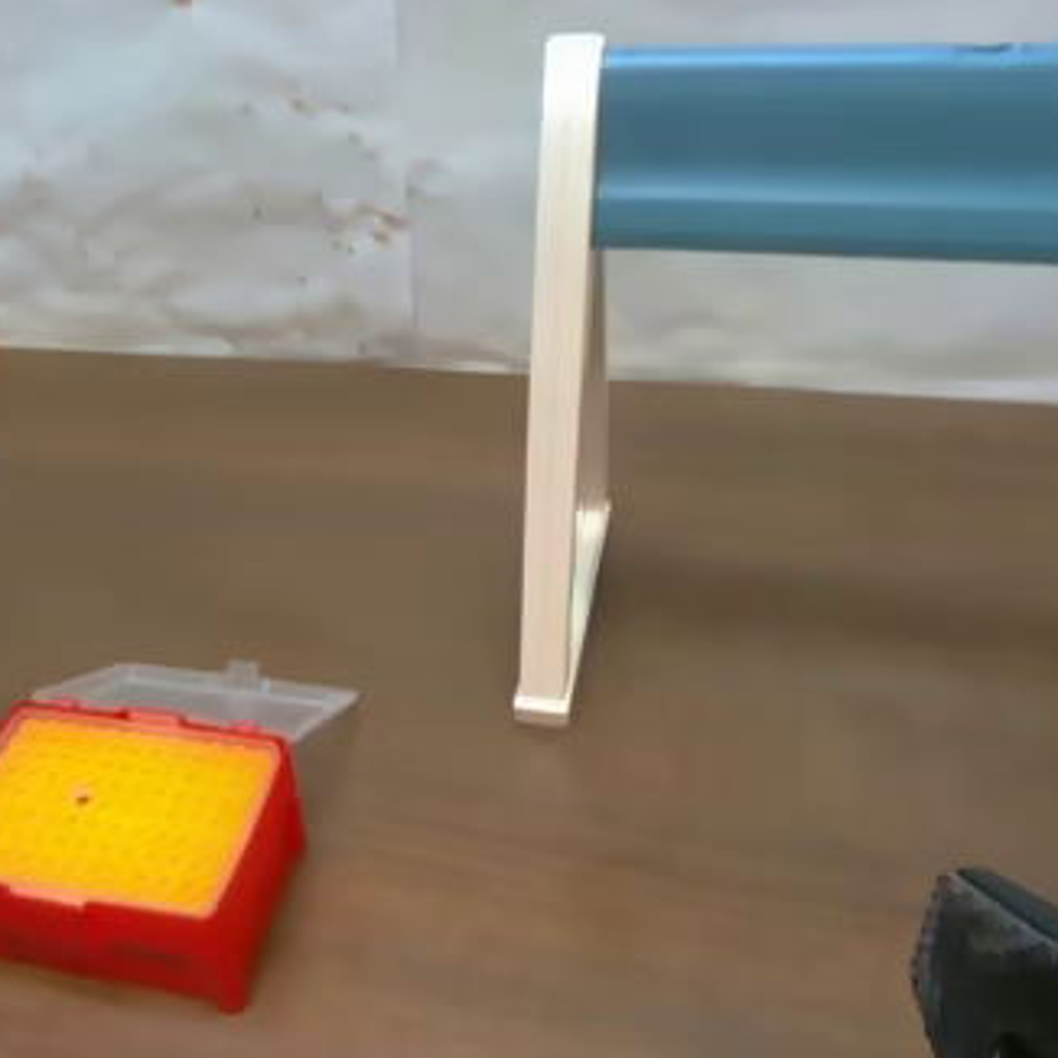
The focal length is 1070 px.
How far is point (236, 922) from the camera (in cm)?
38.2
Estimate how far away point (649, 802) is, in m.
0.458
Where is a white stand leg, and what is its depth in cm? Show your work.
Location: (568, 356)
Edges: (556, 724), (586, 38)
Apparent span = √((586 - 556)² + (724 - 38)²) = 687 px
Actual span ≈ 28.5 cm
Depth = focal length · actual span / apparent span = 1070 · 28.5 / 687 = 44.4 cm
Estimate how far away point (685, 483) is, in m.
0.648
